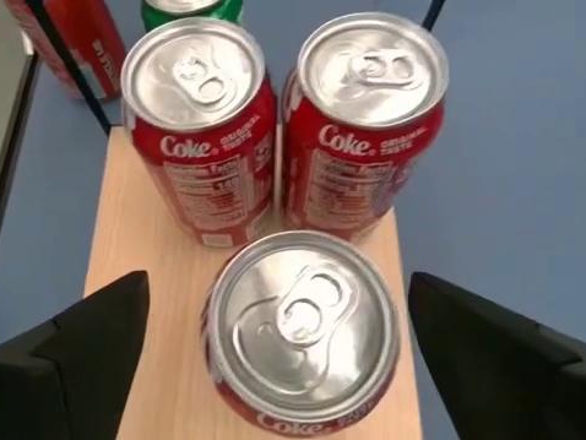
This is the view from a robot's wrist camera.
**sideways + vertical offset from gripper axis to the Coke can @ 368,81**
Right 3.4 cm, up 5.3 cm.

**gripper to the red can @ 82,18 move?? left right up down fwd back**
Left 12.7 cm, up 9.3 cm, forward 21.5 cm.

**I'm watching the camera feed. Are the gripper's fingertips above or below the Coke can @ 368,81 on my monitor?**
Below.

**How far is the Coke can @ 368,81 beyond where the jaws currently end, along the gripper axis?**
Approximately 5.7 cm.

